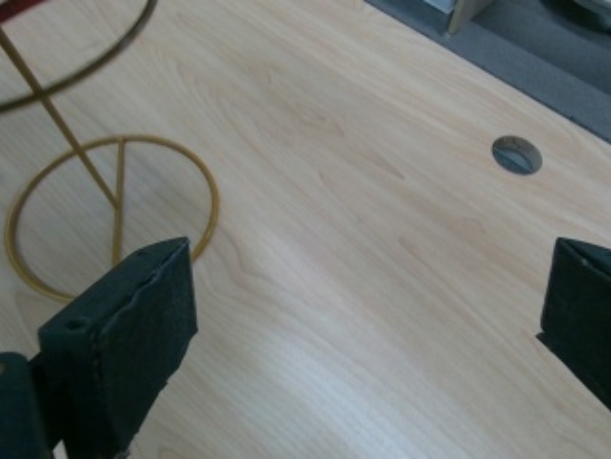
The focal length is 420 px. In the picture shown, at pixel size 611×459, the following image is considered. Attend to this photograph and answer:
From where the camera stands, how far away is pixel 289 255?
32.6 centimetres

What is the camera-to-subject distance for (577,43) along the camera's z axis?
4.677 feet

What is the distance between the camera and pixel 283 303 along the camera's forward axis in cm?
30.6

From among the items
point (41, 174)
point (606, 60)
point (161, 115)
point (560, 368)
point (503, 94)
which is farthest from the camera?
point (606, 60)

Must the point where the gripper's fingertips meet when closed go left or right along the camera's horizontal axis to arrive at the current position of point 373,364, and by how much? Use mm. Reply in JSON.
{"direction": "right", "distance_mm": 31}

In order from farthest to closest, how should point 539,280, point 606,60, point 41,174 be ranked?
point 606,60
point 41,174
point 539,280

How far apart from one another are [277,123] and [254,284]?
16.4cm

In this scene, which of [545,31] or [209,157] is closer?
[209,157]

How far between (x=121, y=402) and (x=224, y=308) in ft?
0.788

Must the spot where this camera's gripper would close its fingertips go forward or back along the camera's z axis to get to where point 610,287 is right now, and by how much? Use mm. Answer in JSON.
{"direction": "back", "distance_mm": 42}

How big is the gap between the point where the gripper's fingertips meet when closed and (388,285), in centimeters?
21.2

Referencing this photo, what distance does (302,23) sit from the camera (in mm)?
476

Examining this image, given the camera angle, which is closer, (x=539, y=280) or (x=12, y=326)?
(x=12, y=326)

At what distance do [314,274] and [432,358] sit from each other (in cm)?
10.5

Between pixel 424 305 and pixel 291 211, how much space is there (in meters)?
0.130

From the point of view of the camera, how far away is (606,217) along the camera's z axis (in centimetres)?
35.3

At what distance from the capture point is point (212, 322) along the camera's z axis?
29.8 centimetres

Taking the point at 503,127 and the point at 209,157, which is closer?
the point at 209,157

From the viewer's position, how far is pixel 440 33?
1411 millimetres

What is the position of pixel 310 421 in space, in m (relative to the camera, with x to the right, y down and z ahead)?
(0.003, 0.124, 0.267)

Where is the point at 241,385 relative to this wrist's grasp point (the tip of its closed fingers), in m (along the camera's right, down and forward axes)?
(-0.058, 0.097, 0.166)

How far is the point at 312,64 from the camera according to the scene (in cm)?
44.1

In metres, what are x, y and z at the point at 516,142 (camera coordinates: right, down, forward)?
(0.208, -0.085, 0.394)

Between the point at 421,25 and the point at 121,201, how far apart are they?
138.5 cm

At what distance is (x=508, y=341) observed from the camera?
294mm

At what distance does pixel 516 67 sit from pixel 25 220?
147.0 cm

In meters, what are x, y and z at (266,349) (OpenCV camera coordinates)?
(-0.026, 0.083, 0.289)
